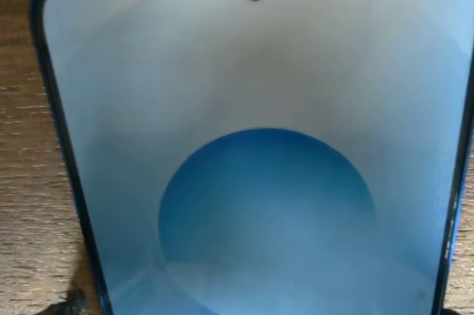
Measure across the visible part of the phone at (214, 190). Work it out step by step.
True size: about 7.9 cm
Endpoints: (73, 190), (460, 190)
Size in the image = 460 - 73 = 387 px
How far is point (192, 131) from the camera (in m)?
0.072
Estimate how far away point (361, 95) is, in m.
0.069
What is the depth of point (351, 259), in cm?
8.1
